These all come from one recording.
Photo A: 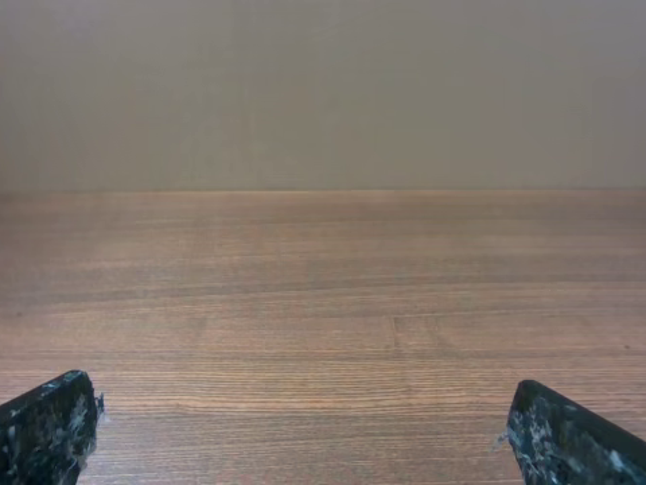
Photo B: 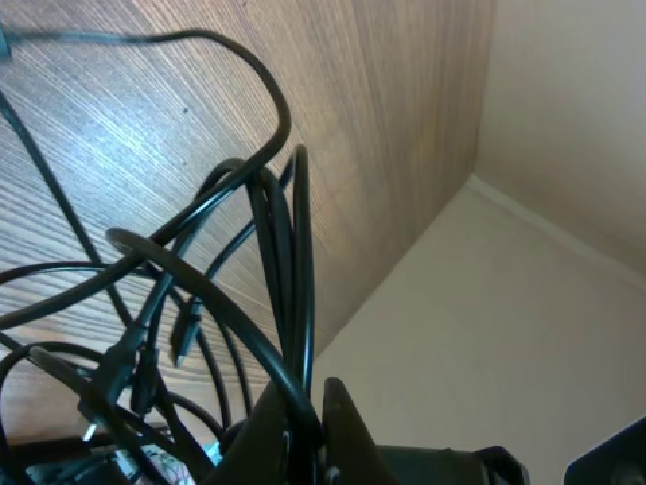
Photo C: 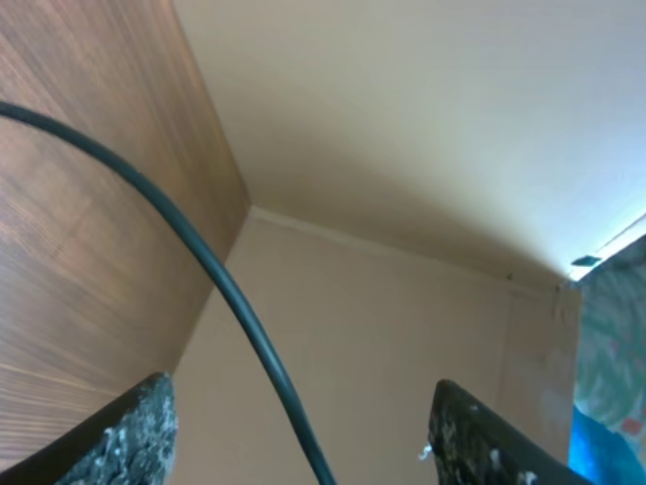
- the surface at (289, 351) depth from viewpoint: 36 inches
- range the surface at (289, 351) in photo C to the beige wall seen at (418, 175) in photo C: 18 inches
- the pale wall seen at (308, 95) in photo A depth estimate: 22 inches
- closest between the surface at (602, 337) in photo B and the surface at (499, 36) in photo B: The surface at (499, 36) in photo B
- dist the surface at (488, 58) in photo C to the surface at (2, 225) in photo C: 23 inches
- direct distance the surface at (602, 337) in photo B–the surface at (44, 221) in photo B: 37 inches
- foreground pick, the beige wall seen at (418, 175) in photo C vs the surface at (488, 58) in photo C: The surface at (488, 58) in photo C
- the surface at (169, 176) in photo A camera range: 24 inches
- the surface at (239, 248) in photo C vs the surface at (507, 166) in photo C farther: The surface at (239, 248) in photo C
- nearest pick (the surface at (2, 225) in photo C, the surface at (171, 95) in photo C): The surface at (2, 225) in photo C
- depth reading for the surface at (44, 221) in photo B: 11 inches
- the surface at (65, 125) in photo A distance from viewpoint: 22 inches
